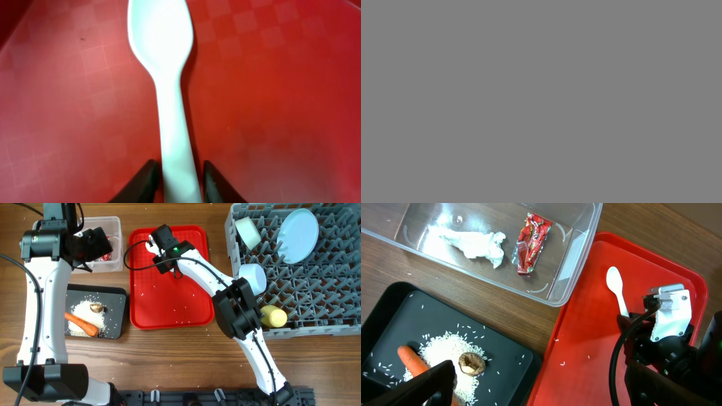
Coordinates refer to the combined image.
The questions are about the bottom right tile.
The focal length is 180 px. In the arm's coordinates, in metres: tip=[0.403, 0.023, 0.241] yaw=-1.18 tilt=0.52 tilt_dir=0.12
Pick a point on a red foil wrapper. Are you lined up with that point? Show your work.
Red foil wrapper: pixel (533, 243)
Spot straight below the gripper: (520, 328)
Offset right in the image ≈ 0.020 m
Offset up in the image ≈ 0.155 m
Image right, in the arm's axes = (cos(yaw), sin(yaw)) = (cos(-1.18), sin(-1.18)) = (0.381, -0.925)
Image up, in the arm's axes = (-sin(yaw), cos(yaw)) = (0.925, 0.381)
Move = offset right × image right + offset up × image up = 0.020 × (0.381, -0.925) + 0.155 × (0.925, 0.381) = (0.151, 0.041) m
New position = tip + move = (0.403, 0.023) + (0.151, 0.041) = (0.554, 0.064) m
Length of the move = √(0.151² + 0.041²) = 0.156 m
Lined up (within 0.02 m)? 0.156 ≥ 0.02, so no
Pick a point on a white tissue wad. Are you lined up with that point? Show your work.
White tissue wad: pixel (476, 244)
Spot straight below the gripper: (520, 328)
Offset right in the image ≈ -0.076 m
Offset up in the image ≈ 0.142 m
Image right, in the arm's axes = (cos(yaw), sin(yaw)) = (cos(-1.18), sin(-1.18)) = (0.381, -0.925)
Image up, in the arm's axes = (-sin(yaw), cos(yaw)) = (0.925, 0.381)
Move = offset right × image right + offset up × image up = -0.076 × (0.381, -0.925) + 0.142 × (0.925, 0.381) = (0.102, 0.124) m
New position = tip + move = (0.403, 0.023) + (0.102, 0.124) = (0.505, 0.147) m
Length of the move = √(0.102² + 0.124²) = 0.161 m
Lined up (within 0.02 m)? 0.161 ≥ 0.02, so no
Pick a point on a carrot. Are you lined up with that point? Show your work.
Carrot: pixel (411, 363)
Spot straight below the gripper: (520, 328)
Offset right in the image ≈ -0.174 m
Offset up in the image ≈ -0.054 m
Image right, in the arm's axes = (cos(yaw), sin(yaw)) = (cos(-1.18), sin(-1.18)) = (0.381, -0.925)
Image up, in the arm's axes = (-sin(yaw), cos(yaw)) = (0.925, 0.381)
Move = offset right × image right + offset up × image up = -0.174 × (0.381, -0.925) + (-0.054) × (0.925, 0.381) = (-0.116, 0.140) m
New position = tip + move = (0.403, 0.023) + (-0.116, 0.140) = (0.287, 0.163) m
Length of the move = √((-0.116)² + 0.140²) = 0.182 m
Lined up (within 0.02 m)? 0.182 ≥ 0.02, so no
